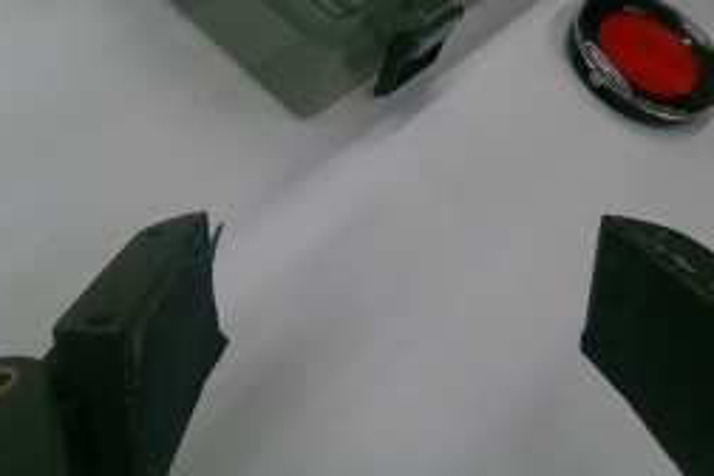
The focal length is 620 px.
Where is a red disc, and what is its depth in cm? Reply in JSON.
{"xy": [650, 58], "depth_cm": 22.5}
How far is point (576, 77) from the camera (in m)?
0.220
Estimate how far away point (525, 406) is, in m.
0.158
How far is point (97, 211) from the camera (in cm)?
15.4
